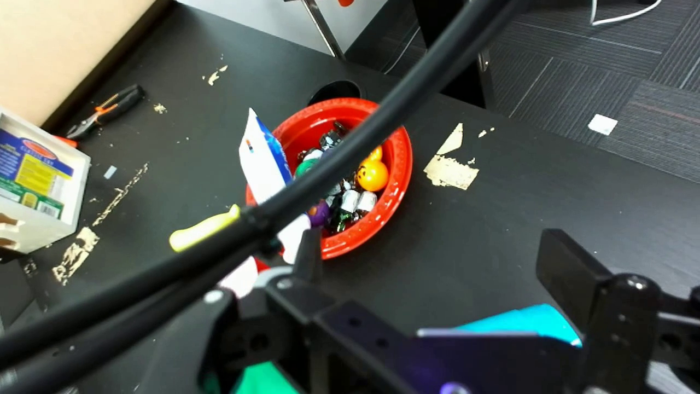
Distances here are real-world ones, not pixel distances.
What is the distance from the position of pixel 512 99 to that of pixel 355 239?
113.8 cm

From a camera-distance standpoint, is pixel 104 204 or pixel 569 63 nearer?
pixel 104 204

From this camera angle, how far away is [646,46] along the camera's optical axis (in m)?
1.182

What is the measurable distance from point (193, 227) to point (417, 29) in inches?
55.54

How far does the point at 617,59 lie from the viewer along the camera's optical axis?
1.200m

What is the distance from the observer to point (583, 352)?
7.9 cm

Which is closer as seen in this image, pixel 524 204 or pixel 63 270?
pixel 524 204

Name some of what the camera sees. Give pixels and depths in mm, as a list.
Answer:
- black tabletop (519,191): 356 mm

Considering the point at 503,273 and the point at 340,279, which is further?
the point at 340,279

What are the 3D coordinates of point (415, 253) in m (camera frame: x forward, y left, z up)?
(0.368, -0.058, -0.051)

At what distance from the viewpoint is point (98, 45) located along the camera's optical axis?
2.365ft

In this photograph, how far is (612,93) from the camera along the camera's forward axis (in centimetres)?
116.4

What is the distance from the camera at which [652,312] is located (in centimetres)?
9.5

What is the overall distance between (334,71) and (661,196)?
0.369 metres

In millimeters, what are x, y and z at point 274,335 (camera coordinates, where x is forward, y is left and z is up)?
(115, 22, -39)

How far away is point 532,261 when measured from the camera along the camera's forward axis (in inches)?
12.86

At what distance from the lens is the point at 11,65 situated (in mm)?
654

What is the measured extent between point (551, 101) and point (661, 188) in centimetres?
102.8
